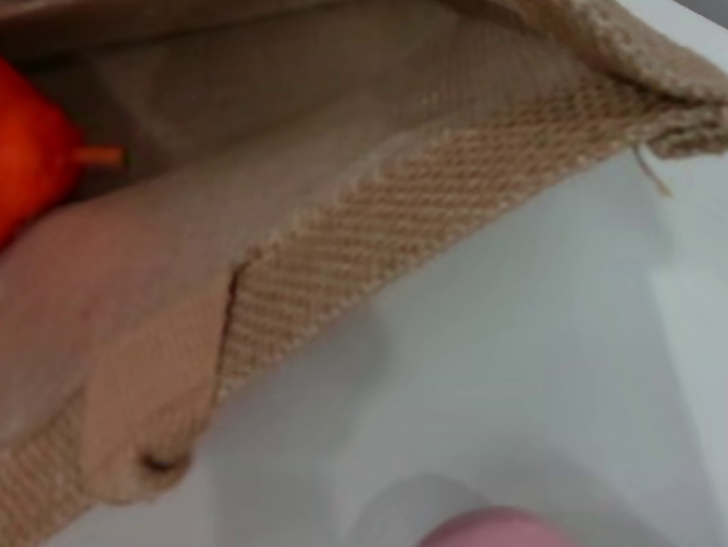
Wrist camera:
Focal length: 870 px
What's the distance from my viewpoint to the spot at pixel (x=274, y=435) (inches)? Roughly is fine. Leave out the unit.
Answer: 10
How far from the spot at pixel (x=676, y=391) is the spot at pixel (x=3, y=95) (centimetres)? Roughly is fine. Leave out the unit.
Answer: 21
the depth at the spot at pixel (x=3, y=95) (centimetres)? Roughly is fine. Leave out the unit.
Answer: 25
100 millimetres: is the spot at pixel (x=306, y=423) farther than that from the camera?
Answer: yes
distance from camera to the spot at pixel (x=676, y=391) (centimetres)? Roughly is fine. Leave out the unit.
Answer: 25
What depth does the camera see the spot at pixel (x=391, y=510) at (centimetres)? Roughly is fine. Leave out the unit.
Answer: 24
